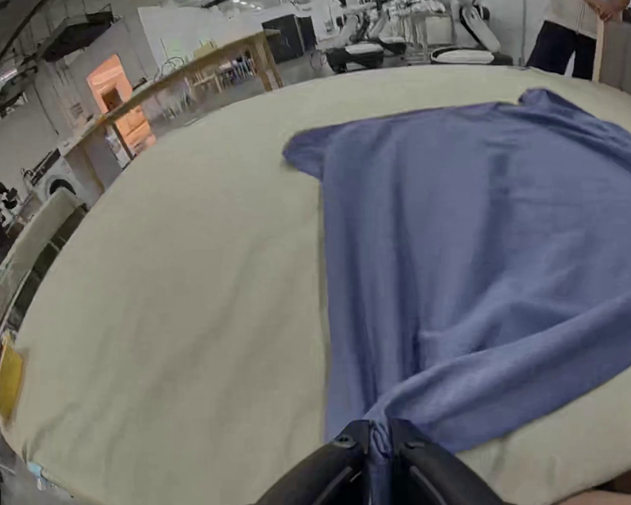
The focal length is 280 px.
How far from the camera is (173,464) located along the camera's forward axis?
0.487ft

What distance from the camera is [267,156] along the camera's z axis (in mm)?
437

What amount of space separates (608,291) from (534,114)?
0.37 metres

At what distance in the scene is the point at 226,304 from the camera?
0.752 ft

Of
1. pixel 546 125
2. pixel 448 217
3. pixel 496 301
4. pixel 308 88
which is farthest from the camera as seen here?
pixel 308 88

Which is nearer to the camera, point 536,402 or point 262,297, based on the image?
point 536,402

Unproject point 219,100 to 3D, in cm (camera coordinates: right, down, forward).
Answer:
(-190.9, -288.7, 471.4)

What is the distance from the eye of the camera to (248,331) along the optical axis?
0.670 ft

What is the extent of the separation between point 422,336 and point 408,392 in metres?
0.04

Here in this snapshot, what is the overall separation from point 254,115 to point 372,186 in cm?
59.5

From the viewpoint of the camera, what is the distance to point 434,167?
11.04 inches

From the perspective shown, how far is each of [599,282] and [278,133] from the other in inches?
21.11

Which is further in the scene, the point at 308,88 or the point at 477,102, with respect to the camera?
the point at 308,88

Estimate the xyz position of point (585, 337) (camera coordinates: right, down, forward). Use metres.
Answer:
(0.156, 0.044, 0.103)

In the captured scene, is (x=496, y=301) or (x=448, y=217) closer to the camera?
(x=496, y=301)

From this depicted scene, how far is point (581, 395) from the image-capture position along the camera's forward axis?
9.1cm

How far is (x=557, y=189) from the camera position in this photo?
0.21 meters

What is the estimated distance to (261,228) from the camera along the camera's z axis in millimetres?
286

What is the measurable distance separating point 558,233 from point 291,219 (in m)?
0.25

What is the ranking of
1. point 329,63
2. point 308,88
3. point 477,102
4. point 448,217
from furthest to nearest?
point 329,63 > point 308,88 > point 477,102 > point 448,217

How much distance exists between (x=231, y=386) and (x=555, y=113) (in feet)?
1.98

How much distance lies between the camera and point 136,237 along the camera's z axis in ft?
1.33

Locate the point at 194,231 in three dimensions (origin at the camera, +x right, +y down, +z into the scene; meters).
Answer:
(-0.153, -0.030, 0.336)
